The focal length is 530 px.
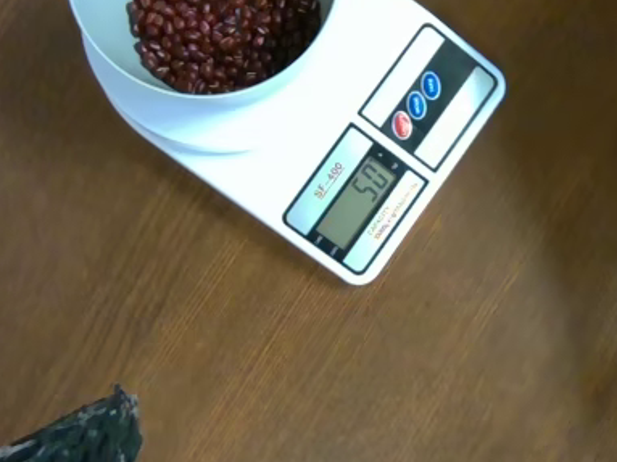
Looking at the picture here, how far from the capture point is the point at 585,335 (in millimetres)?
297

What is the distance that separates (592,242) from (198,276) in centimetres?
23.9

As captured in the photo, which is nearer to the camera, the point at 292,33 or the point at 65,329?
the point at 292,33

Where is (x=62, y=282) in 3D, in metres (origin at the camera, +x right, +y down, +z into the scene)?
(-0.141, 0.030, 0.328)

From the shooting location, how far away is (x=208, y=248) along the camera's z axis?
0.322 m

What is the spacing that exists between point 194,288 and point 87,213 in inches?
3.02

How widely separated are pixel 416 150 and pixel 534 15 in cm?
12.2

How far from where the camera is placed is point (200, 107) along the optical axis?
26.4cm

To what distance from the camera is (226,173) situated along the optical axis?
29.9cm

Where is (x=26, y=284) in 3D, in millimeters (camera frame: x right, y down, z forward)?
(-161, 31, 330)

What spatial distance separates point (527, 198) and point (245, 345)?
0.192 m

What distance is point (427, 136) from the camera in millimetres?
298

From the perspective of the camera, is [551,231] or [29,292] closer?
[551,231]

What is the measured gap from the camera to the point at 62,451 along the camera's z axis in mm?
79

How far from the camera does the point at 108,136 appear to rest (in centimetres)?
33.4

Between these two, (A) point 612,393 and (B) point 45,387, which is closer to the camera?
(A) point 612,393

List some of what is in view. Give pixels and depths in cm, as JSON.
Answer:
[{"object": "scale", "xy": [376, 168], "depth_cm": 29.7}]

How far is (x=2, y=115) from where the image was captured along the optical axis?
1.118ft
